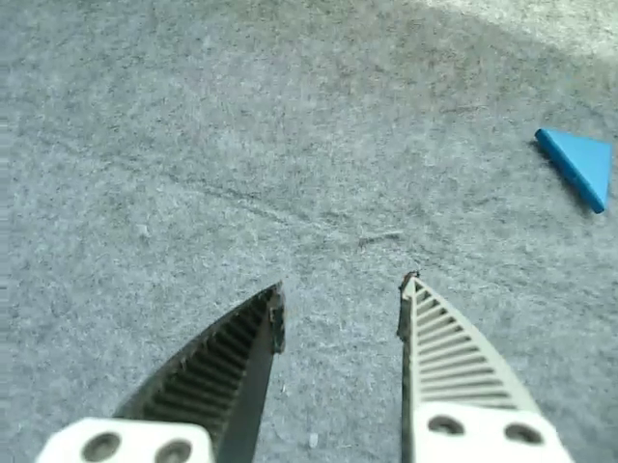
(1) How far does point 121,377 lie from the point of view of this shot in millimeters?
Solution: Approximately 210 mm.
(2) Compute the depth of point 453,224 in camera coordinates. Report lengths in millimeters.
Solution: Approximately 214 mm.
(3) Does point 546,407 fall at a range of less than 140 mm from the camera? (yes/no)
Solution: No.
